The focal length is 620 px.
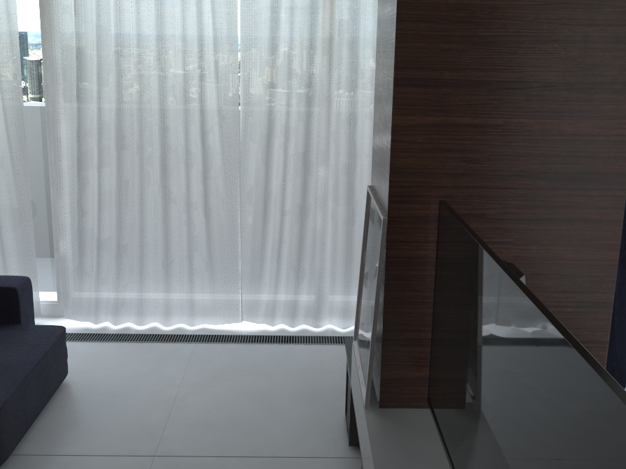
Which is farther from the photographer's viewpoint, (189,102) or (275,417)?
(189,102)

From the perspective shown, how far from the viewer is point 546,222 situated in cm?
208

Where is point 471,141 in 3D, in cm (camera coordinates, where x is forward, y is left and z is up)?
(200, -52, 30)

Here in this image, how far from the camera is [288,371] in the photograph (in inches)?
138

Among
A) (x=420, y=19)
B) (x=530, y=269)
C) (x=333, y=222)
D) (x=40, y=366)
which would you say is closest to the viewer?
(x=420, y=19)

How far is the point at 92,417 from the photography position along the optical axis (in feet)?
10.1

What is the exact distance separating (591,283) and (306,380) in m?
1.73

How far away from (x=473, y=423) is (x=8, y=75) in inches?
130

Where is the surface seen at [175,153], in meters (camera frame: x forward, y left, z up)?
(3.70, 0.83, 0.49)

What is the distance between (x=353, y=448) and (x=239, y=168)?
1.70 m

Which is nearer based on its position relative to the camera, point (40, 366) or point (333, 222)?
point (40, 366)

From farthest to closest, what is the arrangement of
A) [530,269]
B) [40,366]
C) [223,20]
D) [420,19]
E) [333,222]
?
[333,222] → [223,20] → [40,366] → [530,269] → [420,19]

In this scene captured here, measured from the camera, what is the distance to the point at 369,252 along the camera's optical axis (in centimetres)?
242

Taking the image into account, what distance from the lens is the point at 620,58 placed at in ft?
6.32

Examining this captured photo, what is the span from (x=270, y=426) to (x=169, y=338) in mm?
1094

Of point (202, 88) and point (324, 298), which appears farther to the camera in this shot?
point (324, 298)

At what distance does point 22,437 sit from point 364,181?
87.6 inches

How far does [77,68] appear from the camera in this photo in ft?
11.3

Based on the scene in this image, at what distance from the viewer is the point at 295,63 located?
3.55 metres

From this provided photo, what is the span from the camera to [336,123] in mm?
3677

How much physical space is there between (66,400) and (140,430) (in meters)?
0.49

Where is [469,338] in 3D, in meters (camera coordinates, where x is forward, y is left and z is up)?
(1.64, -0.40, -0.27)

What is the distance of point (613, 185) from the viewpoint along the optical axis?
2048 mm
